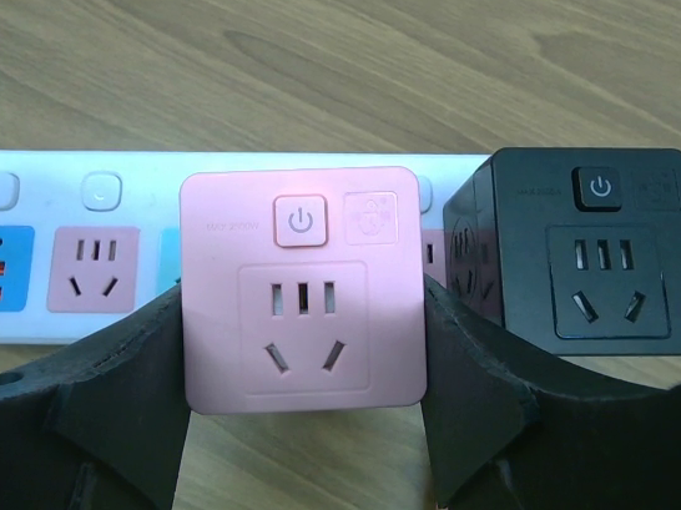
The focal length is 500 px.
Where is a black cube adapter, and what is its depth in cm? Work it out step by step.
Position in the image: (576, 251)
Opposite edges: (581, 149), (581, 354)
Size in the image = 354 - 149 = 205 px
Real size ~ 5.6 cm
Distance from the camera = focal length * real size / size in the image = 500 * 5.6 / 205 = 13.7 cm
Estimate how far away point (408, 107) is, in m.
0.239
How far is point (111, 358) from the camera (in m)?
0.088
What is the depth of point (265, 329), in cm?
11.6
